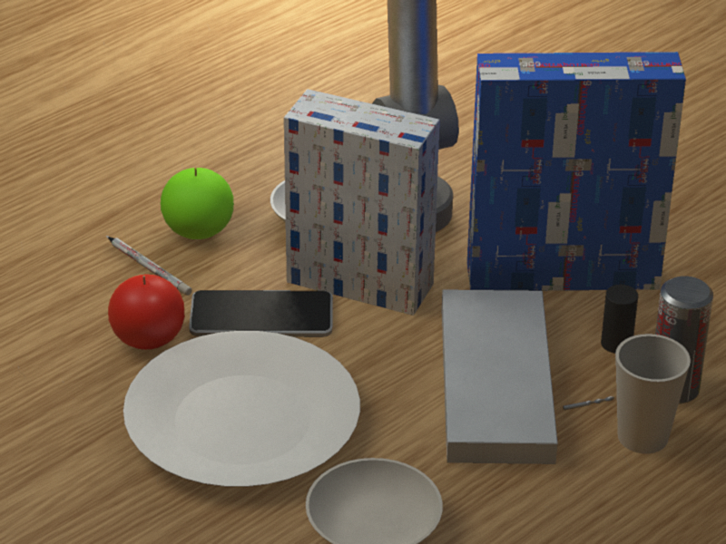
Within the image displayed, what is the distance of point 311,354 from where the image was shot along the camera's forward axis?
2.135m

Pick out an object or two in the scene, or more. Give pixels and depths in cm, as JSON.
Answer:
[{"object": "plate", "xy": [241, 408], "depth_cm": 208.9}, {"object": "cylinder", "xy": [618, 316], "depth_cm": 214.1}]

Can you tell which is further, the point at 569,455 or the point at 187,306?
the point at 187,306

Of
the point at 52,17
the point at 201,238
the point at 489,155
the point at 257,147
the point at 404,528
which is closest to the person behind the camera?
the point at 404,528

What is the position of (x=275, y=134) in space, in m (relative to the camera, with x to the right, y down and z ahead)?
(-0.109, -0.170, 2.505)

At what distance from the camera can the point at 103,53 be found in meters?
2.656

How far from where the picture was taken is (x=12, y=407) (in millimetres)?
2093

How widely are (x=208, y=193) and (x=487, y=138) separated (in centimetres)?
34.6

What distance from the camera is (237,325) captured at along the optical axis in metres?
2.192

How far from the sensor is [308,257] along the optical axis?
223.2 cm

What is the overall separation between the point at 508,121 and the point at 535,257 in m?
0.182

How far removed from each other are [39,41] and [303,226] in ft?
2.125

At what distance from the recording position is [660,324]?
6.756 ft

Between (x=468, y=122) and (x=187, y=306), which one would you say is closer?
(x=187, y=306)

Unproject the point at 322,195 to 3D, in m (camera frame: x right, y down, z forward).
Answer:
(-0.043, -0.082, 2.172)

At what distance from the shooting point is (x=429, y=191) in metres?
2.161

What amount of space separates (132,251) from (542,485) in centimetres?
57.4

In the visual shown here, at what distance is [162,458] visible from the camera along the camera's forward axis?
2007 millimetres
